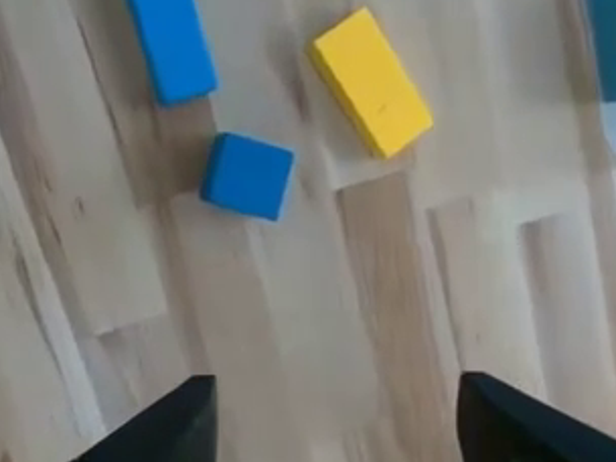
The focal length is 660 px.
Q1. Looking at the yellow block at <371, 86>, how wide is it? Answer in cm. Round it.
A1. About 3 centimeters across.

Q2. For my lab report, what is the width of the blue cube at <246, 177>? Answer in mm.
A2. My estimate is 35 millimeters.

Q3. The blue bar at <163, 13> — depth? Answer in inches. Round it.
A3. Its depth is about 10 inches.

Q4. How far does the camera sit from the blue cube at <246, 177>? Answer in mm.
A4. The camera is 272 millimeters from the blue cube at <246, 177>.

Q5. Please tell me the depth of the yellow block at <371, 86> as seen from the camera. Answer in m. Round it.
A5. 0.29 meters from the camera.

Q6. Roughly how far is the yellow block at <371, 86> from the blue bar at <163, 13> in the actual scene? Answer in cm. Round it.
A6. That's roughly 9 centimeters.

